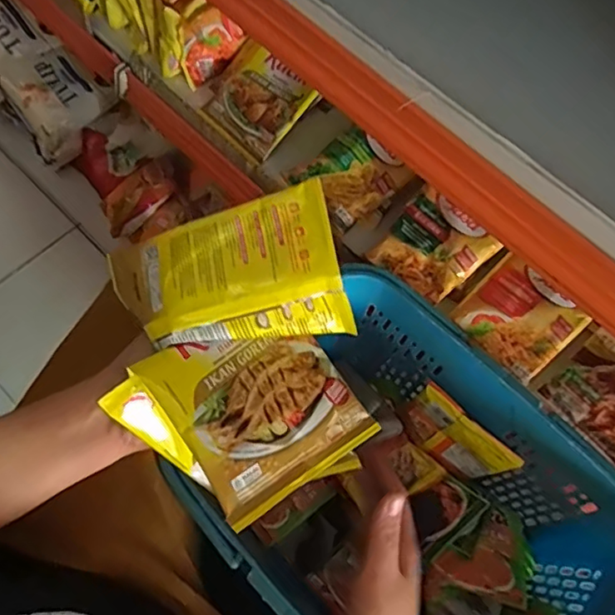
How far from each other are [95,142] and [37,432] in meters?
0.80

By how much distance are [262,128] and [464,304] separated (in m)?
0.30

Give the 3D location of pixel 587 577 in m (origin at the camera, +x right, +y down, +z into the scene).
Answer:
(0.251, 0.242, 0.505)

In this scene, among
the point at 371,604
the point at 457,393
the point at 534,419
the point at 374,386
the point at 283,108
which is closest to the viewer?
the point at 371,604

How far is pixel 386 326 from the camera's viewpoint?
1.926ft

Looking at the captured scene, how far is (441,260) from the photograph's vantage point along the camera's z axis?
1.849 feet

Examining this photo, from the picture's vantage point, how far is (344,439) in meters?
0.32

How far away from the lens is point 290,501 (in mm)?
619

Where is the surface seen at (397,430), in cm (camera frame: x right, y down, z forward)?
(10.0, 13.7, 62.6)

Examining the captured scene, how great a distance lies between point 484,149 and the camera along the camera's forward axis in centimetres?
35.1

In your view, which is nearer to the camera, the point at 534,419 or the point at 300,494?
the point at 534,419

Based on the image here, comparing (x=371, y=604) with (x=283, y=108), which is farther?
(x=283, y=108)

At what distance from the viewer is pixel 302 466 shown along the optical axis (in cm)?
30.5

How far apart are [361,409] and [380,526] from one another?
0.08 metres

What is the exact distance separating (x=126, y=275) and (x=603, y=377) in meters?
0.46

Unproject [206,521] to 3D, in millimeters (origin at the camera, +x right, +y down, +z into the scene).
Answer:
(-80, 170, 439)

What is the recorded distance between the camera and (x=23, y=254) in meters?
1.16

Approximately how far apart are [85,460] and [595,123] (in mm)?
641

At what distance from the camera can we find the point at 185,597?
0.42 meters

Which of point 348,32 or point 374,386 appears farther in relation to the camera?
point 374,386

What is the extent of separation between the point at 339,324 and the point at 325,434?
0.208 ft

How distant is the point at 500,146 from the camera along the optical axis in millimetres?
345

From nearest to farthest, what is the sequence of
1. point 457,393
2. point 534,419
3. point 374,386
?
point 534,419 < point 457,393 < point 374,386
